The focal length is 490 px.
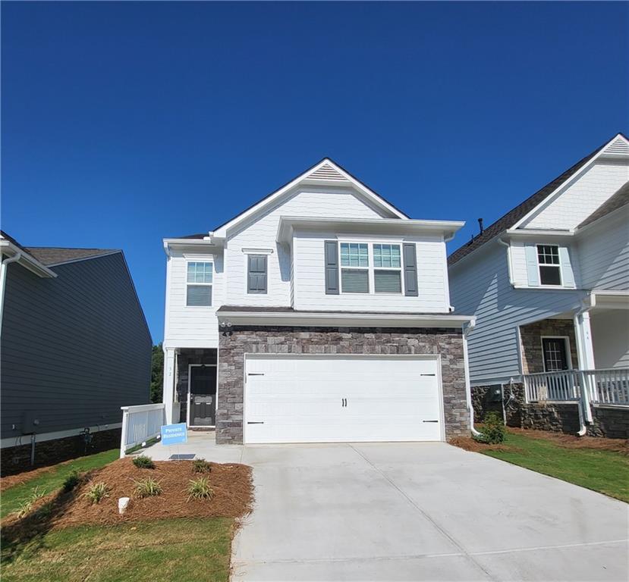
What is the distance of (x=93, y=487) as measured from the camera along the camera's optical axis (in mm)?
6379

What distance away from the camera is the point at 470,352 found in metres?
18.8

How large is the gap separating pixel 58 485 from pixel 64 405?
24.0 feet

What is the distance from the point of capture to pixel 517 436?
42.2 feet

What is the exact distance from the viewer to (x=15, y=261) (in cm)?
1115

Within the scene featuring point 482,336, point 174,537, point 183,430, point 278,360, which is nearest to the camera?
point 174,537

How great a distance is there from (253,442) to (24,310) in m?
6.50

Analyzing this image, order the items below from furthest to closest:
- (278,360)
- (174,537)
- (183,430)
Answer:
(278,360) > (183,430) > (174,537)

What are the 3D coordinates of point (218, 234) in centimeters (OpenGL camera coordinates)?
(-274, 160, -1394)

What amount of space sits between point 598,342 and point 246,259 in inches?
434

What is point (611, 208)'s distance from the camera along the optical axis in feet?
48.3

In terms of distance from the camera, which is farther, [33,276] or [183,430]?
[33,276]

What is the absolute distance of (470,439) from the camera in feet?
37.7

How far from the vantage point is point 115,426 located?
19234 mm

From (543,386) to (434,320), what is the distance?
182 inches

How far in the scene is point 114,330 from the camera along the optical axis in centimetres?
1914

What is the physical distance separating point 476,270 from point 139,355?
51.7 feet

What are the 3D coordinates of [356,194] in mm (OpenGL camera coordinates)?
(1242, 2879, -14609)

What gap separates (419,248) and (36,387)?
35.1 feet

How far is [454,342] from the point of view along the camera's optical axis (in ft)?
40.0

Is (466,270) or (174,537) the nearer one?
(174,537)

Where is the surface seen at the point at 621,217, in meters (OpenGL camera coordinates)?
(8.75, 2.08, -13.98)
